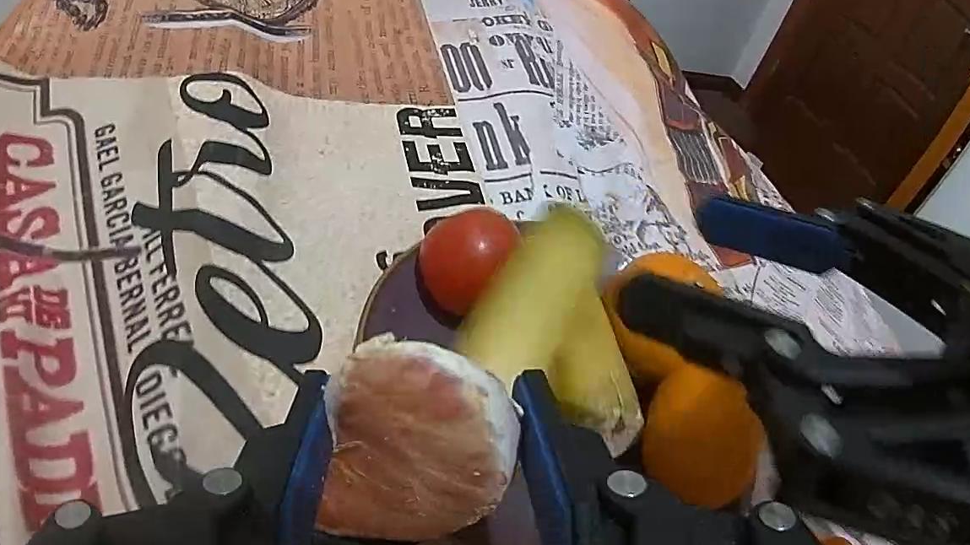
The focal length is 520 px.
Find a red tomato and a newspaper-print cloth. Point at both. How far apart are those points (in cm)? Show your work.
Red tomato: pixel (461, 254), depth ≈ 21.4 cm
Newspaper-print cloth: pixel (259, 117), depth ≈ 28.2 cm
Gap in the image plane ≈ 13.5 cm
Depth gap = 28.2 − 21.4 = 6.8 cm
Distance = √(gap in the image plane² + depth gap²) = √(13.5² + 6.8²) = 15.1 cm
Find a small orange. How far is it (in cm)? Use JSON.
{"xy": [701, 433], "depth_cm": 15.8}
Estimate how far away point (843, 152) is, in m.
1.474
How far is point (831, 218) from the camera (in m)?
0.137
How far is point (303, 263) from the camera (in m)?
0.244
